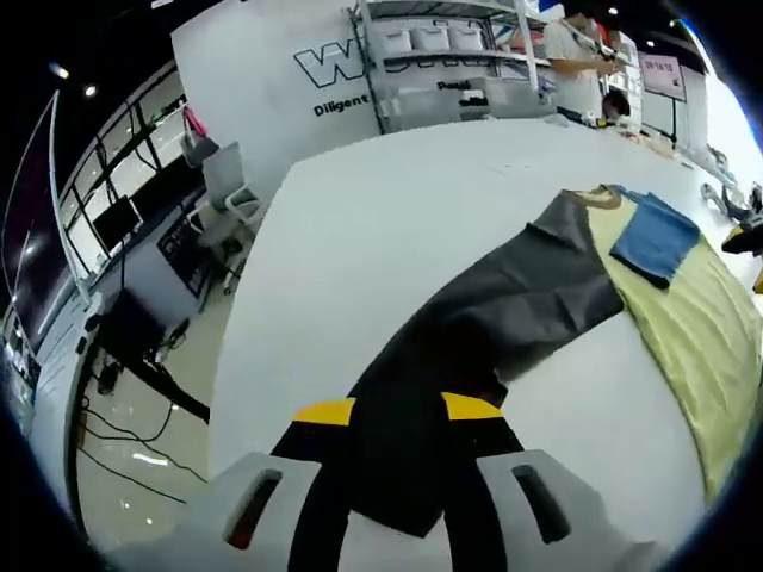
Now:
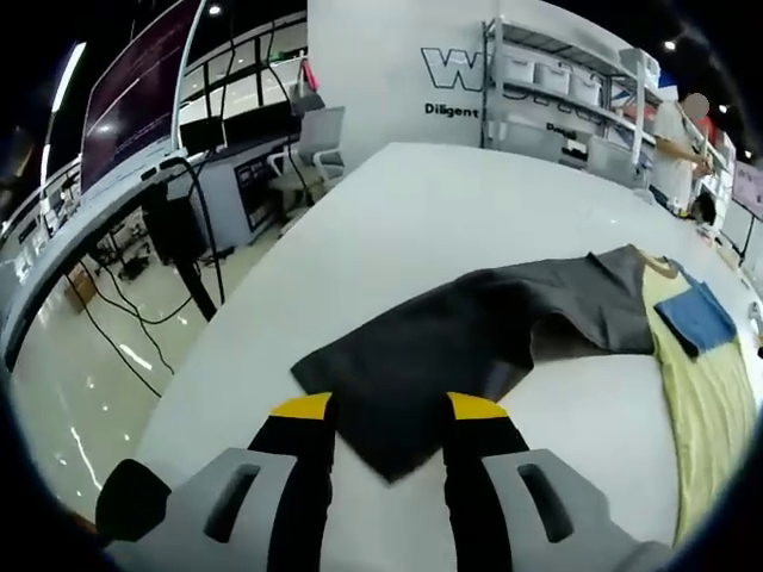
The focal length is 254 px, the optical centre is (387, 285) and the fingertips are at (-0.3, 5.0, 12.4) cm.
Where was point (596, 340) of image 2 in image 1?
[562, 336]
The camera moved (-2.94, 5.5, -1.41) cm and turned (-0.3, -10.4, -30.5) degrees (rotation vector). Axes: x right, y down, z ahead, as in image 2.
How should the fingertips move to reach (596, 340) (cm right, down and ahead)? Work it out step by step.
Same point in image 1: (562, 336)
Lens distortion: too large to triangulate
Estimated depth ~ 13.4 cm
Right of the camera ~ 15.1 cm
Down from the camera ~ 4.0 cm
From the fingertips = (right, down, depth) - fingertips = (15.1, 4.0, 13.4) - (-0.3, 5.0, 12.4) = (15.4, -1.0, 1.0) cm
Is that point where the fingertips would close? no
